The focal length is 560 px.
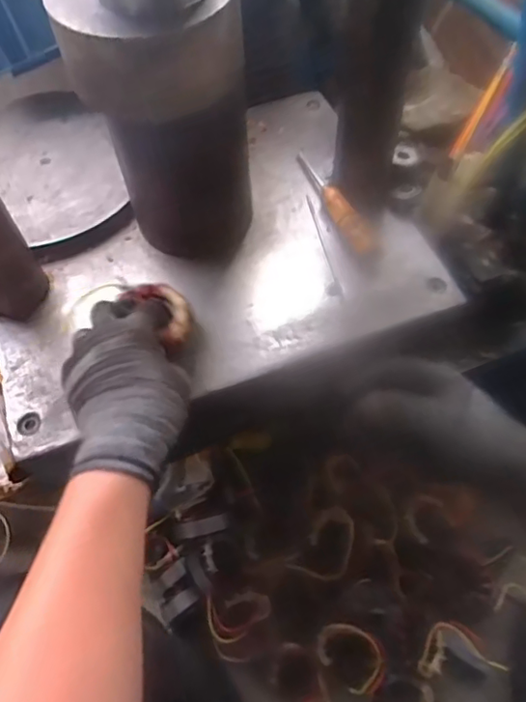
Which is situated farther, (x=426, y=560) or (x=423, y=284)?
(x=426, y=560)

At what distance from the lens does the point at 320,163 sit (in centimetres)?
68.0

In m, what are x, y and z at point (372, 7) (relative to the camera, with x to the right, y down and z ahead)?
(0.089, -0.281, 0.449)

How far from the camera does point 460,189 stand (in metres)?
0.67

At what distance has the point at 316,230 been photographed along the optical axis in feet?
2.04

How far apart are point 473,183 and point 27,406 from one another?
21.65 inches

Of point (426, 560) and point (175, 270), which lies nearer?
point (175, 270)

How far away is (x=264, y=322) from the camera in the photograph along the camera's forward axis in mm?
562

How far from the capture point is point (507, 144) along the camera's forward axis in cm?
61.7

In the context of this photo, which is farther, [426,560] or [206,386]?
[426,560]

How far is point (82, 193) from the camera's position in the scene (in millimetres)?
632

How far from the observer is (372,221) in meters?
0.59

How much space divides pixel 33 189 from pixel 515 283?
0.59 metres

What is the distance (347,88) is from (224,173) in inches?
5.60

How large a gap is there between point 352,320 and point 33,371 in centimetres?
31.9

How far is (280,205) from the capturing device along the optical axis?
0.63 metres

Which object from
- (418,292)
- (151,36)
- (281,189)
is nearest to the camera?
(151,36)

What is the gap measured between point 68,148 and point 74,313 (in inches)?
9.46

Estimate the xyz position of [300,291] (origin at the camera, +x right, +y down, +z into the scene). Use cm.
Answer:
(4.0, -6.4, 59.0)

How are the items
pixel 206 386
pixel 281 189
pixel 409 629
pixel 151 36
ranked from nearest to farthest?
pixel 151 36 → pixel 206 386 → pixel 281 189 → pixel 409 629

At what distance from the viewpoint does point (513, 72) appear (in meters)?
0.57

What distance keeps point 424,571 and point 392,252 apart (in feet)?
1.50

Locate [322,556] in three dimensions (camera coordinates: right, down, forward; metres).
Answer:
(0.080, 0.274, 0.754)
